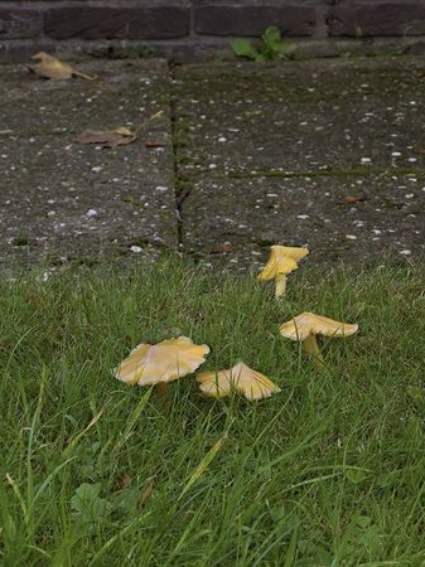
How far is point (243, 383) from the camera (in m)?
1.66
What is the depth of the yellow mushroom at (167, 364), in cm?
164.5
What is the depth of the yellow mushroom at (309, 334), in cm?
179.9
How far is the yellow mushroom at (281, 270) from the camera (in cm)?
206.4
